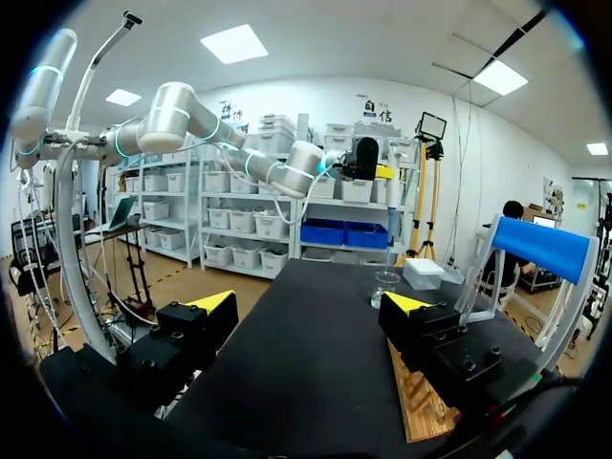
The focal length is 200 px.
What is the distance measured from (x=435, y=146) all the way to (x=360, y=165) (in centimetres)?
178.8

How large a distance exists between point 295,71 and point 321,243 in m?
2.22

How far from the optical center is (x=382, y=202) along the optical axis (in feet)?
5.97

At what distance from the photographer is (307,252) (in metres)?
2.22

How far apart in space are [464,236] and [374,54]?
2547mm

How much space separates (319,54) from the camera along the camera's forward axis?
1.71m

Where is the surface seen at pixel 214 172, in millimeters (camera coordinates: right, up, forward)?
(-1058, 563, 2018)

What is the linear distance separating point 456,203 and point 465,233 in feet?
1.50

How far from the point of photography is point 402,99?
6.790ft

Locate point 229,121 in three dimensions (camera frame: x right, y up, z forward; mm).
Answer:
(-1136, 1439, 2448)

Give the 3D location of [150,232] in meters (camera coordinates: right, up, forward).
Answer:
(-2.455, -0.147, 2.395)

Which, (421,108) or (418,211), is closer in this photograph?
(418,211)

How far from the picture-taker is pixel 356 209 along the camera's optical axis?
7.825 ft

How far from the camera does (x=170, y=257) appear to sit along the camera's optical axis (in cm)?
245.3

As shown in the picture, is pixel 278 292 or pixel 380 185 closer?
pixel 278 292

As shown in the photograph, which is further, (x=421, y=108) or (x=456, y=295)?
(x=421, y=108)

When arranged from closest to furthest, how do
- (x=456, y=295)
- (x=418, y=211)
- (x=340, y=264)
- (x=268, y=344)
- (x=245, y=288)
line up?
(x=268, y=344), (x=456, y=295), (x=340, y=264), (x=418, y=211), (x=245, y=288)

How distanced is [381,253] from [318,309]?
1.96 meters

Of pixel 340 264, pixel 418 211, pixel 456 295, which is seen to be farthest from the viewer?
pixel 418 211

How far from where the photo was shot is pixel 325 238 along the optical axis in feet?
6.21

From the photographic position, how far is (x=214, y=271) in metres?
2.27

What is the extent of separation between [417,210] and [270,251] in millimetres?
1605

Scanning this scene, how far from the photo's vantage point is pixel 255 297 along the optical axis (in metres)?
1.80
